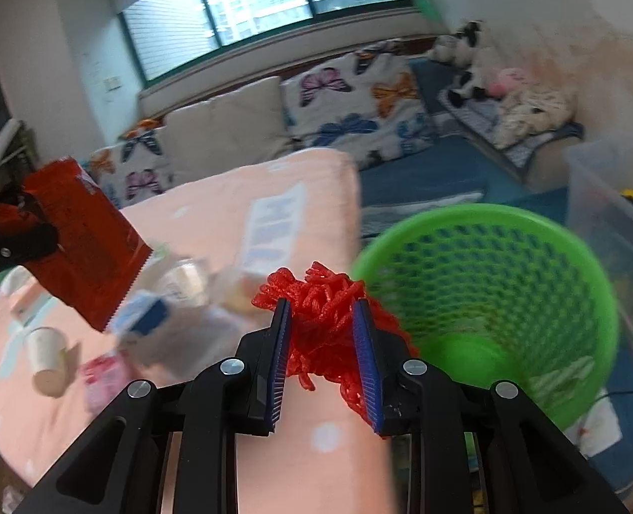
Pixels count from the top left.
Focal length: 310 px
What's the extra depth of the spot at [551, 110] beyond the spot at [251, 461]?
A. 42.9 centimeters
B. 82.5 centimeters
C. 22.3 centimeters
D. 158.7 centimeters
-> A
What distance separates the spot at [212, 388] from the camera?
A. 25.1 centimeters
B. 7.1 centimeters
C. 13.4 centimeters
-> B
Which lies at the greater depth: the spot at [461, 396] or the spot at [251, 137]?
A. the spot at [251, 137]
B. the spot at [461, 396]
-> A
Which object lies further away from the lens, the spot at [83, 160] or the spot at [229, 67]?
A. the spot at [229, 67]
B. the spot at [83, 160]
-> A
need distance the spot at [212, 388] to the spot at [551, 110]
A. 100.8 centimeters
B. 40.5 centimeters
C. 63.9 centimeters
D. 25.7 centimeters
-> A
